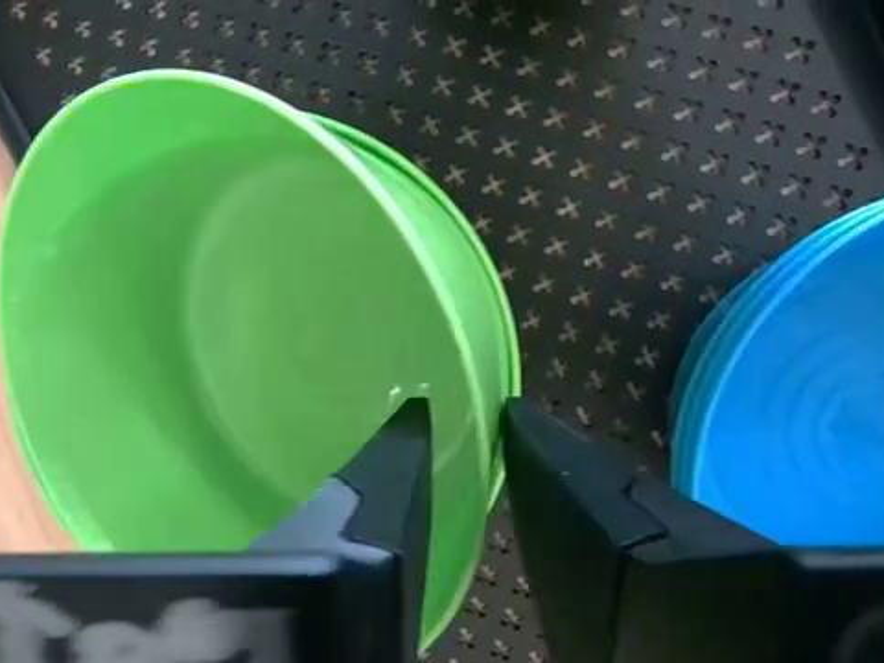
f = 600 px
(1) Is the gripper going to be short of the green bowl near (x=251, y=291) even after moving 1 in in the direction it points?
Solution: Yes.
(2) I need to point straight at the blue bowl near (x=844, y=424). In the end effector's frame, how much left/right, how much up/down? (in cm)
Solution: Right: 10.0 cm; down: 2.3 cm.
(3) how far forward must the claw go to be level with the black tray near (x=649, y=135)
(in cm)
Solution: 7.9 cm.
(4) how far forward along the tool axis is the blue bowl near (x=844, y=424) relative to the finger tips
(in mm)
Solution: 42 mm.
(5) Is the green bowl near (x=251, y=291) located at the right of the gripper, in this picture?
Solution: No.
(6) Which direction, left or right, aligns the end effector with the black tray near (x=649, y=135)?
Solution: Right.
